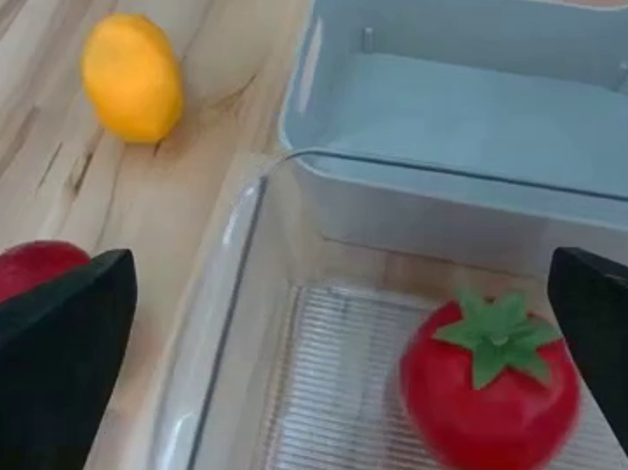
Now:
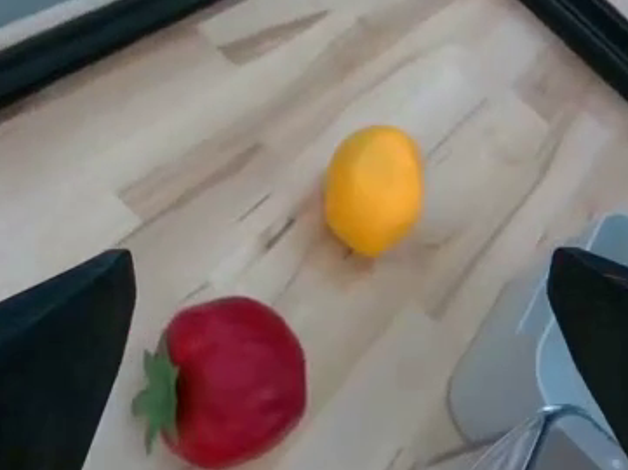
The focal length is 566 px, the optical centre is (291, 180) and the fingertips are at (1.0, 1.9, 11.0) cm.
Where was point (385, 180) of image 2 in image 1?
[116, 70]
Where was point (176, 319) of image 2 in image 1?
out of view
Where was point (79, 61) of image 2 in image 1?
out of view
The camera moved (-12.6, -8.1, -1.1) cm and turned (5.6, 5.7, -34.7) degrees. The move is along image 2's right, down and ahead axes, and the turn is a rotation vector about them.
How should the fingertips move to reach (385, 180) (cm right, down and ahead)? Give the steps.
Match in image 1: (116, 70)
Lens distortion: small
Without the rotation = (116, 70) rotated by (-5.6, -5.7, 34.7) degrees = (140, 24)
Disparity in x = 140 - 385 = -245 px
Pixels from centre = 140 - 291 = -151 px
Depth = (focal length * move right - pixels from centre * move ahead) / disparity = (566 * (-12.6) - (-151) * (-1.1)) / (-245) = (-7131.6 - 166.1) / (-245) = -7297.7 / (-245) = 29.8 cm
Right of the camera = (x - centre x) * depth / focal length = (385 - 291) * 29.8 / 566 = 4.9 cm
Down from the camera = (y - centre y) * depth / focal length = (180 - 180) * 29.8 / 566 = 0.0 cm
Offset = (right, down, depth) - fingertips = (4.9, 0.0, 29.8) - (1.0, 1.9, 11.0) = (3.9, -1.9, 18.8) cm
Between the fingers? no
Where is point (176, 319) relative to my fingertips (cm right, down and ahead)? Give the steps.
Match in image 1: out of view, so can't triangulate
Depth by eye: about 23.5 cm
Right of the camera = (x - centre x) * depth / focal length = (176 - 291) * 23.5 / 566 = -4.8 cm
Down from the camera = (y - centre y) * depth / focal length = (319 - 180) * 23.5 / 566 = 5.8 cm
Offset = (right, down, depth) - fingertips = (-4.8, 5.8, 23.5) - (1.0, 1.9, 11.0) = (-5.8, 3.9, 12.5) cm
Between the fingers? no
